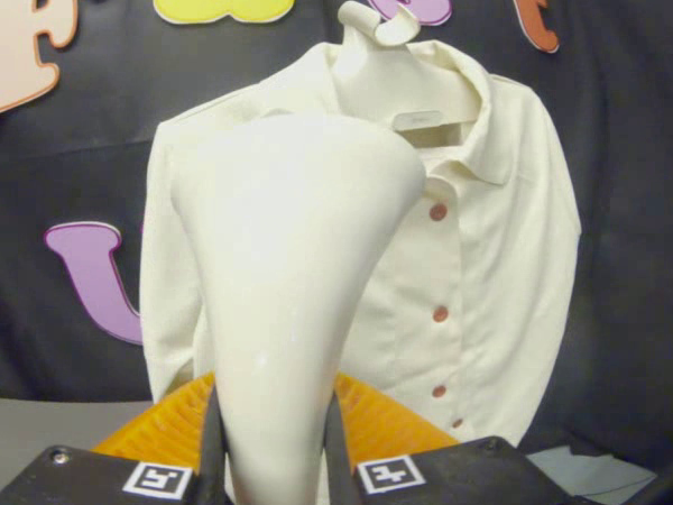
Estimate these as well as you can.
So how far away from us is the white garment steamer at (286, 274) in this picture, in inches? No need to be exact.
4 inches

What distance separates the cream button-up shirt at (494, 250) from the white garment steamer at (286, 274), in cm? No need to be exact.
23 centimeters

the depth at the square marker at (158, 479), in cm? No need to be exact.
6 centimeters

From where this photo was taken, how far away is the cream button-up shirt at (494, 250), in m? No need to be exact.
0.29 meters

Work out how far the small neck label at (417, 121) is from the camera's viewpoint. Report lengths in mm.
258 millimeters

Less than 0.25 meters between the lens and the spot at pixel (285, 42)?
No

